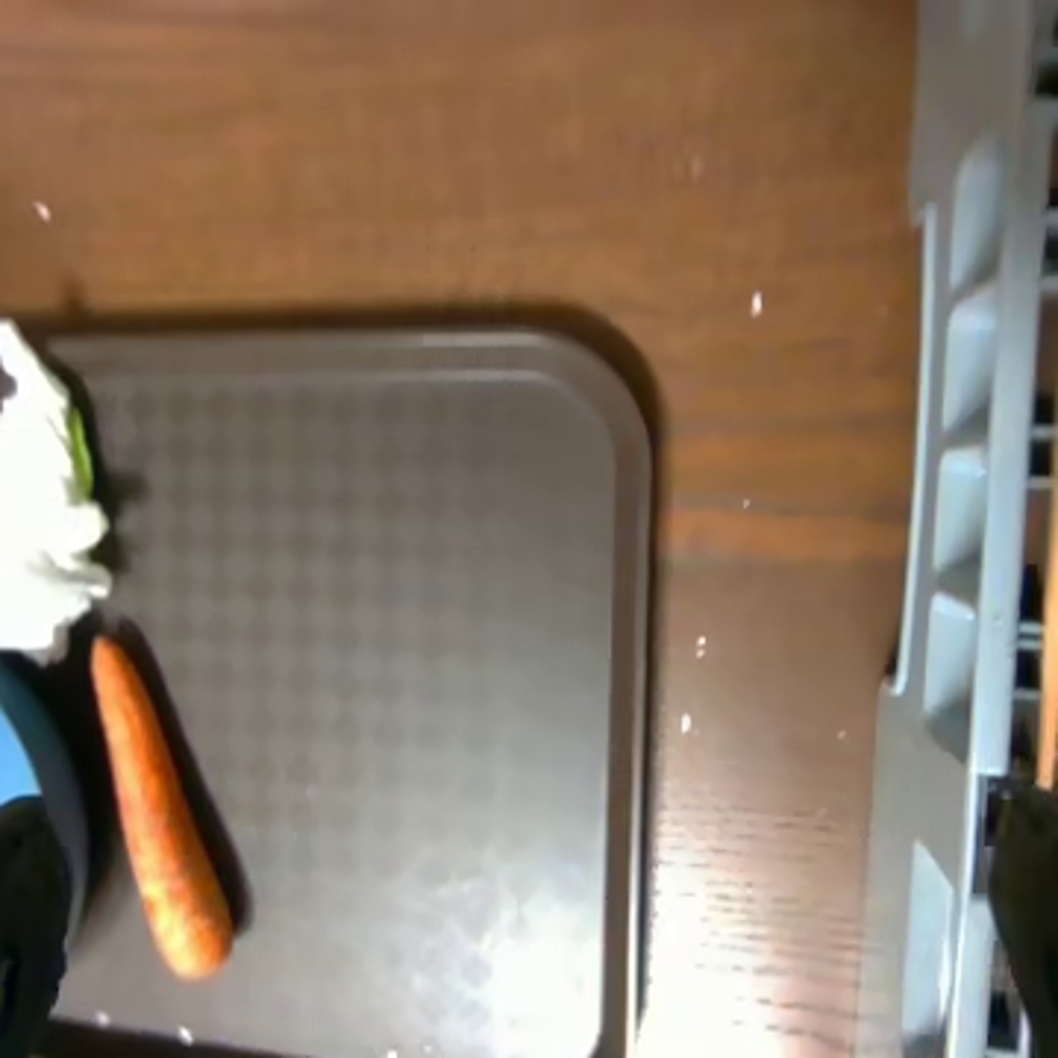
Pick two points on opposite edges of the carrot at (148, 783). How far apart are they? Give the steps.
Real span: about 13.7 cm
Opposite edges: (104, 637), (207, 977)
Apparent span = sqrt((207 - 104)^2 + (977 - 637)^2) = 355 px
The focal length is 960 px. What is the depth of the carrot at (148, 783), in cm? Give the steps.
Depth = focal length * real span / apparent span = 960 * 13.7 / 355 = 37.0 cm
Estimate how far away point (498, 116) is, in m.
0.348
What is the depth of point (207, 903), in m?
0.366
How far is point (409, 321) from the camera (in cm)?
35.9
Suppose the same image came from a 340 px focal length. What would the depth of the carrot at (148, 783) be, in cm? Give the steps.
Depth = focal length * real span / apparent span = 340 * 13.7 / 355 = 13.1 cm
